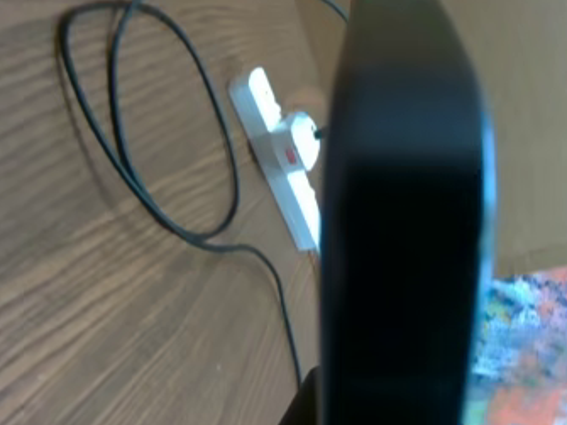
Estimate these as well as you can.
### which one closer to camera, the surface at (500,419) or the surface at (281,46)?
The surface at (281,46)

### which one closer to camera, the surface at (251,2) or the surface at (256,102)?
The surface at (256,102)

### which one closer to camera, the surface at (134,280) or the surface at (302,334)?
The surface at (134,280)

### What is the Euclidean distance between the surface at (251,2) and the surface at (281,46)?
Around 9.4 cm

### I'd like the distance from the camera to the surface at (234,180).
Around 51.0 cm

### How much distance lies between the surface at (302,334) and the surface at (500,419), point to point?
Around 71.3 cm

